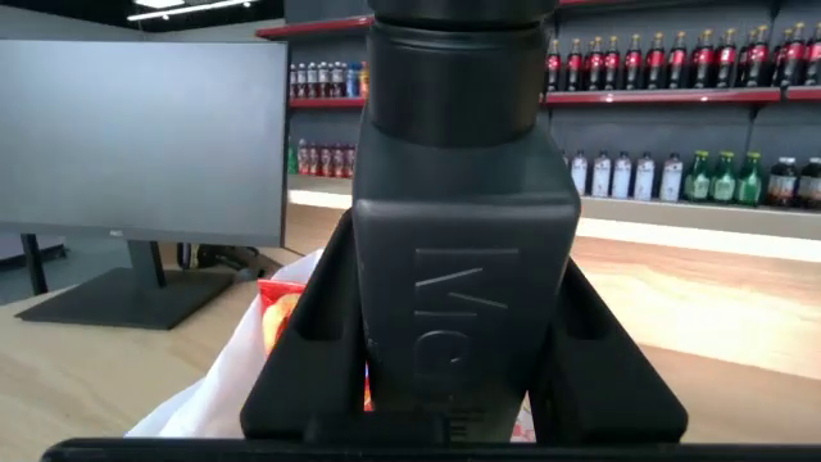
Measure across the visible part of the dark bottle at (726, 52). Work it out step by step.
Real size ≈ 18.8 cm
Edge pixels: (726, 31), (726, 86)
Size in pixels = 86 − 31 = 55 px
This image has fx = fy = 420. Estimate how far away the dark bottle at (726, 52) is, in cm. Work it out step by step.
Depth = focal length × real size ÷ size in pixels = 420 × 18.8 ÷ 55 = 143.6 cm
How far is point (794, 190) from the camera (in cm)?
131.7
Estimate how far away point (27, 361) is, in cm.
48.6
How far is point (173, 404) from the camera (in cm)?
31.6
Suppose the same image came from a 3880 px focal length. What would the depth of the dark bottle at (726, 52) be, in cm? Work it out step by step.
Depth = focal length × real size ÷ size in pixels = 3880 × 18.8 ÷ 55 = 1326.3 cm
